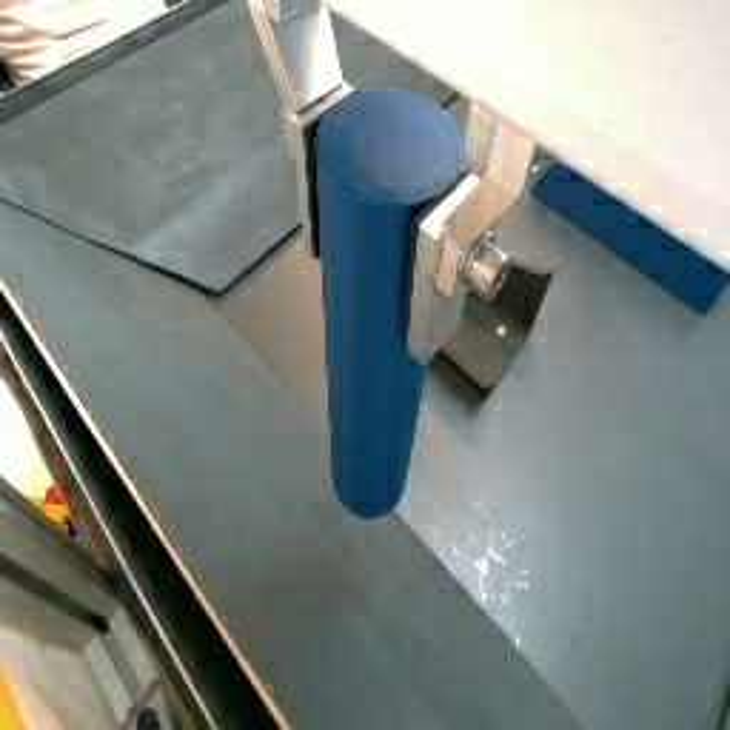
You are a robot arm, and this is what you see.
Guess how far the spot at pixel <337, 585> is from the lens. Report lengths in inches. 11.1 inches.
which is nearer, the spot at pixel <49, 109> or the spot at pixel <394, 483> The spot at pixel <394, 483>.
What depth would a depth sensor at the camera report for the spot at pixel <574, 594> in inches? 14.7 inches.
Is the spot at pixel <554, 451> more remote from the camera than the spot at pixel <275, 283>? No.
From the camera, how far is the spot at pixel <625, 406> in inches? 17.8 inches.
how far away is the spot at pixel <337, 585> from the spot at pixel <49, 109>
Report lengths in inches. 17.2 inches.
